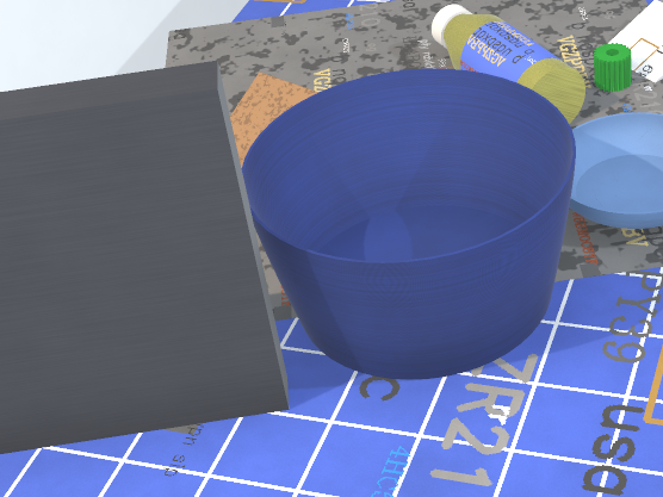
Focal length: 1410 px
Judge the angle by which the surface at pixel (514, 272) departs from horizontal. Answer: ~80°
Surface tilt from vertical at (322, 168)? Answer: ~11°
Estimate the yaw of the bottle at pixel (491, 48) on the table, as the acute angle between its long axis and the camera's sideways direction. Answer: ~62°
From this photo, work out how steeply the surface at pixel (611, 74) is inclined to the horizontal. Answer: ~89°
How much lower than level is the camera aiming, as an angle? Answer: ~37°
